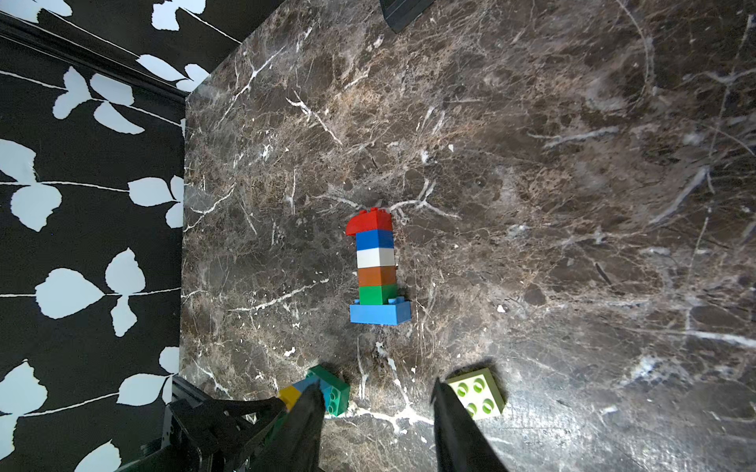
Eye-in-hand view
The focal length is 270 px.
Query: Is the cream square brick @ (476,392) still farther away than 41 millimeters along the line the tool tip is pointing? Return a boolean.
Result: true
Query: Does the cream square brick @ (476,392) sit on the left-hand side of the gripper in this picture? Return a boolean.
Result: false
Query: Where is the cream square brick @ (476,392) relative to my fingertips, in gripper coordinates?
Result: right 89 millimeters / down 128 millimeters / forward 93 millimeters
